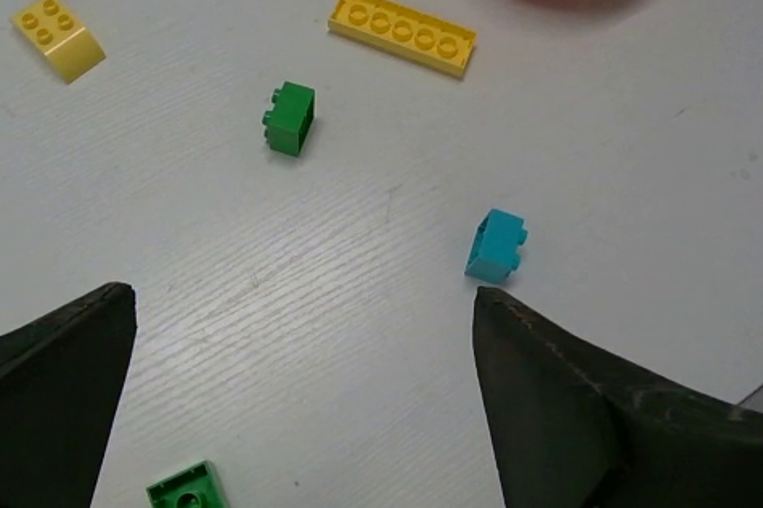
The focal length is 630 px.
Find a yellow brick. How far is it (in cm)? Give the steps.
Pixel: (373, 20)
Edge pixels: (337, 7), (469, 55)
Apparent span = sqrt((469 - 337)^2 + (55 - 7)^2) = 140 px
Physical span ≈ 9.5 cm
Distance = focal length * physical span / apparent span = 630 * 9.5 / 140 = 42.8 cm
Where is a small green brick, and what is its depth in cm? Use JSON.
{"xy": [187, 502], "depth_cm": 31.4}
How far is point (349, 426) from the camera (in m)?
0.341
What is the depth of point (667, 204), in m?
0.392
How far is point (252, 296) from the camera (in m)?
0.364
